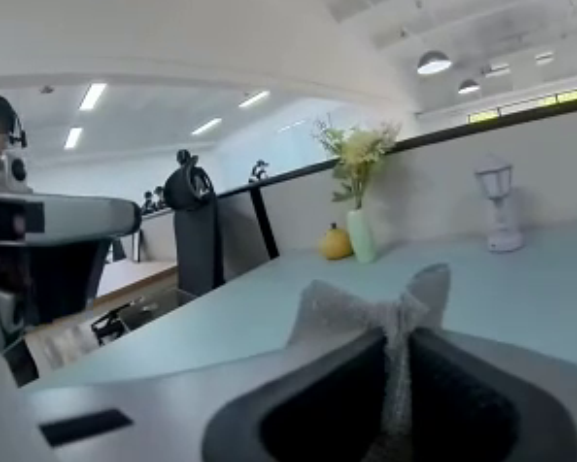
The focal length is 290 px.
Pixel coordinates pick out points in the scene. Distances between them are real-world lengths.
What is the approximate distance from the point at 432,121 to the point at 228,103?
4.263 m

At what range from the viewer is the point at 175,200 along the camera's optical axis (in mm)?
1160

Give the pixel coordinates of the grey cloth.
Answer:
(399,396)

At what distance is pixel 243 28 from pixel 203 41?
0.586m

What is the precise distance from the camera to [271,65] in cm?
334.4

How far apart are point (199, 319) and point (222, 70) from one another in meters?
2.988

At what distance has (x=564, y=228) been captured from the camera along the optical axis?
16.01 inches

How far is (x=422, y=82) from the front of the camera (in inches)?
206.11

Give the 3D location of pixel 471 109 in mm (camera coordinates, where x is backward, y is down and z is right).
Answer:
(-4862, -2495, 3630)

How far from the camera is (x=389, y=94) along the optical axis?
5030mm

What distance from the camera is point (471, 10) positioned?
10.426 ft

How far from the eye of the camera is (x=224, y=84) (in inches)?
120.79

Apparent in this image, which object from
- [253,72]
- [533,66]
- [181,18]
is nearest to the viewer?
[181,18]

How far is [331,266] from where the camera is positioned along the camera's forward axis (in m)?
0.722

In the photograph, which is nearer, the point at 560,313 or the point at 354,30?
the point at 560,313

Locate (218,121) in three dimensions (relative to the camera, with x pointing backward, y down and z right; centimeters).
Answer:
(-591.3, -212.3, -148.5)

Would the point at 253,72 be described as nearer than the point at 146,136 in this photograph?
Yes

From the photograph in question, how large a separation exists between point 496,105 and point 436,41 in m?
1.845
